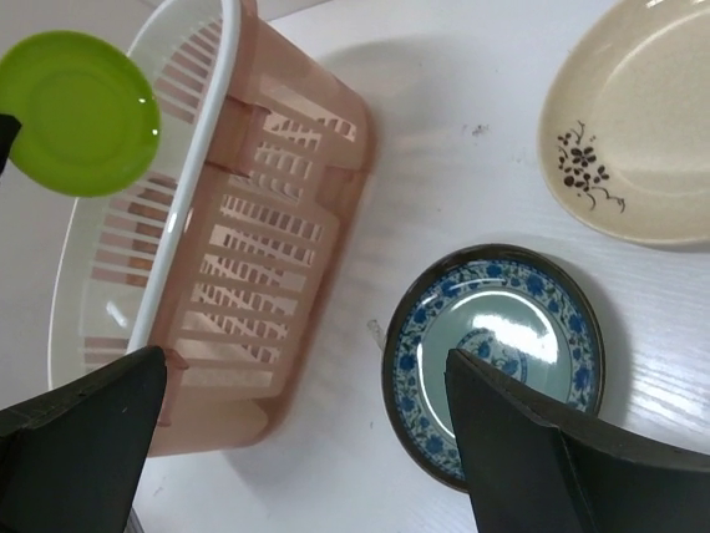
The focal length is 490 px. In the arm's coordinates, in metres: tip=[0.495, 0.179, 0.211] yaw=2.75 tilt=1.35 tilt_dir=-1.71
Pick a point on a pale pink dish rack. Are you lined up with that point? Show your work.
Pale pink dish rack: pixel (207, 262)
Going straight down, the gripper lands at: (573, 412)
Offset right in the image ≈ -0.176 m
Offset up in the image ≈ 0.110 m
Image right, in the arm's axes = (cos(yaw), sin(yaw)) = (cos(2.75), sin(2.75)) = (-0.924, 0.382)
Image up, in the arm's axes = (-sin(yaw), cos(yaw)) = (-0.382, -0.924)
Move = offset right × image right + offset up × image up = -0.176 × (-0.924, 0.382) + 0.110 × (-0.382, -0.924) = (0.121, -0.169) m
New position = tip + move = (0.495, 0.179) + (0.121, -0.169) = (0.616, 0.010) m
Length of the move = √(0.121² + (-0.169)²) = 0.208 m
Lined up (within 0.02 m)? 0.208 ≥ 0.02, so no
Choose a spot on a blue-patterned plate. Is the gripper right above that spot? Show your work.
Blue-patterned plate: pixel (498, 301)
Going straight down, the gripper lands at: (573, 412)
Offset right in the image ≈ -0.032 m
Offset up in the image ≈ 0.071 m
Image right, in the arm's axes = (cos(yaw), sin(yaw)) = (cos(2.75), sin(2.75)) = (-0.924, 0.382)
Image up, in the arm's axes = (-sin(yaw), cos(yaw)) = (-0.382, -0.924)
Move = offset right × image right + offset up × image up = -0.032 × (-0.924, 0.382) + 0.071 × (-0.382, -0.924) = (0.002, -0.078) m
New position = tip + move = (0.495, 0.179) + (0.002, -0.078) = (0.497, 0.101) m
Length of the move = √(0.002² + (-0.078)²) = 0.078 m
Lined up (within 0.02 m)? 0.078 ≥ 0.02, so no
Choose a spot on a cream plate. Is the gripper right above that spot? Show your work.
Cream plate: pixel (625, 117)
Going straight down, the gripper lands at: (573, 412)
Offset right in the image ≈ 0.061 m
Offset up in the image ≈ 0.153 m
Image right, in the arm's axes = (cos(yaw), sin(yaw)) = (cos(2.75), sin(2.75)) = (-0.924, 0.382)
Image up, in the arm's axes = (-sin(yaw), cos(yaw)) = (-0.382, -0.924)
Move = offset right × image right + offset up × image up = 0.061 × (-0.924, 0.382) + 0.153 × (-0.382, -0.924) = (-0.115, -0.118) m
New position = tip + move = (0.495, 0.179) + (-0.115, -0.118) = (0.380, 0.061) m
Length of the move = √((-0.115)² + (-0.118)²) = 0.165 m
Lined up (within 0.02 m)? 0.165 ≥ 0.02, so no
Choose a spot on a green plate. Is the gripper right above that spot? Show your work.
Green plate: pixel (85, 106)
Going straight down, the gripper lands at: (573, 412)
Offset right in the image ≈ -0.322 m
Offset up in the image ≈ 0.306 m
Image right, in the arm's axes = (cos(yaw), sin(yaw)) = (cos(2.75), sin(2.75)) = (-0.924, 0.382)
Image up, in the arm's axes = (-sin(yaw), cos(yaw)) = (-0.382, -0.924)
Move = offset right × image right + offset up × image up = -0.322 × (-0.924, 0.382) + 0.306 × (-0.382, -0.924) = (0.181, -0.406) m
New position = tip + move = (0.495, 0.179) + (0.181, -0.406) = (0.676, -0.227) m
Length of the move = √(0.181² + (-0.406)²) = 0.445 m
Lined up (within 0.02 m)? 0.445 ≥ 0.02, so no
